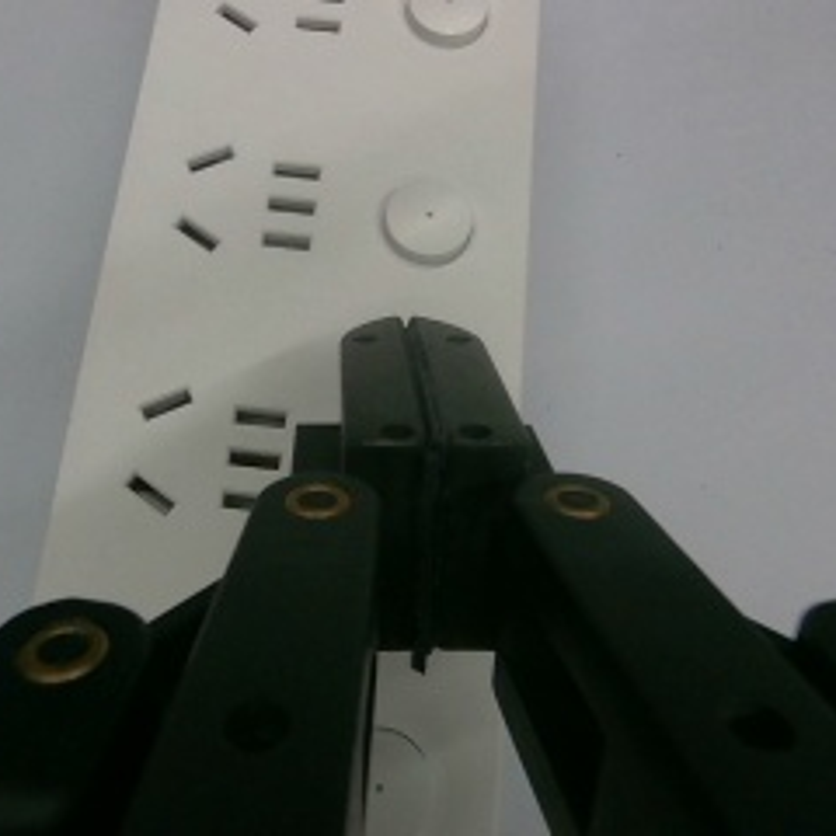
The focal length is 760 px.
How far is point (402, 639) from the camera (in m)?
0.084
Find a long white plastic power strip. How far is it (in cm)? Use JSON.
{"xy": [322, 200], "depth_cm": 12.2}
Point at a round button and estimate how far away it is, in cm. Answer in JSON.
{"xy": [426, 214], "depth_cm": 12.1}
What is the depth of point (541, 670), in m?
0.073
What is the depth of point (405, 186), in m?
0.122
